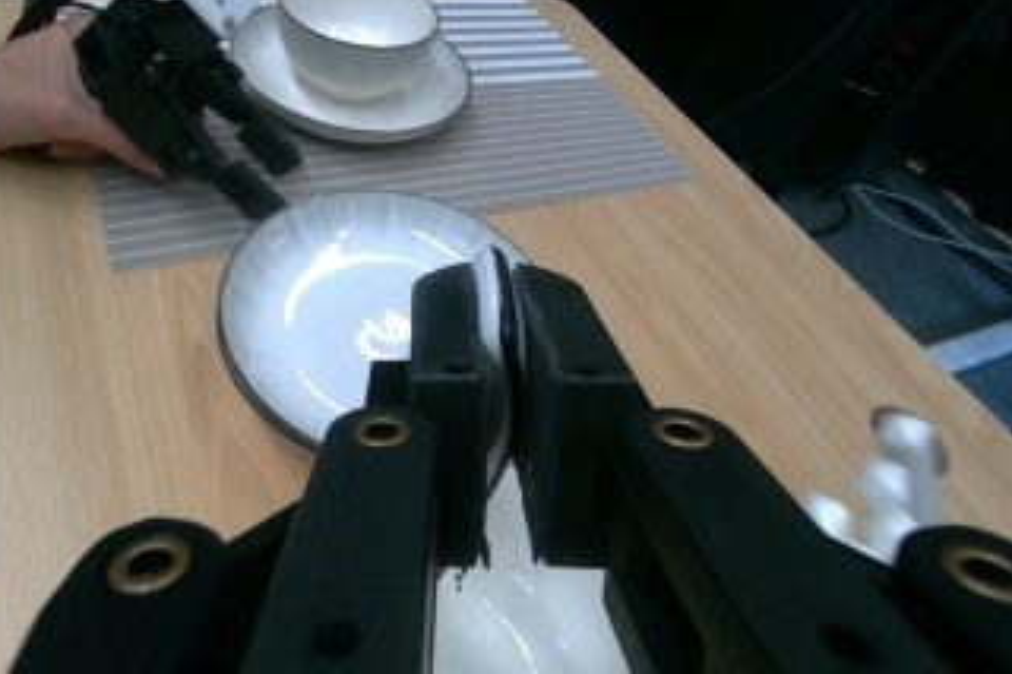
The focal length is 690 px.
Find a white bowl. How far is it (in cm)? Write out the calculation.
Pixel: (355, 17)
Edge pixels: (283, 33), (434, 33)
Span in pixels = 434 - 283 = 151 px
True span ~ 11.2 cm
Depth = focal length * true span / span in pixels = 690 * 11.2 / 151 = 51.2 cm
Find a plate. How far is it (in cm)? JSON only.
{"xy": [324, 270], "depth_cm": 39.0}
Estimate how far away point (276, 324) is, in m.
0.359
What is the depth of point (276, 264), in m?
0.373
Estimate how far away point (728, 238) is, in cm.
52.2
